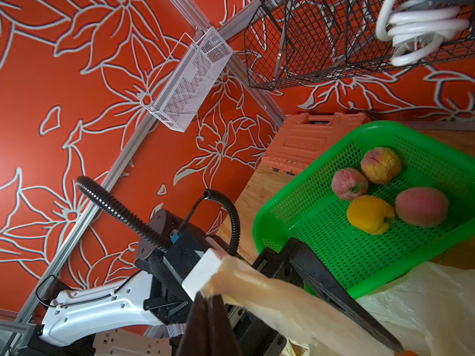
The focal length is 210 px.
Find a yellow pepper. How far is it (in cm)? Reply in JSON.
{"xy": [370, 213], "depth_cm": 39.7}
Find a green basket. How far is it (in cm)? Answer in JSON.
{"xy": [338, 245], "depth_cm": 47.1}
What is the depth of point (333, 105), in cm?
63.7
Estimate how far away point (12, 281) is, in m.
0.629
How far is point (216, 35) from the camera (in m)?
0.549
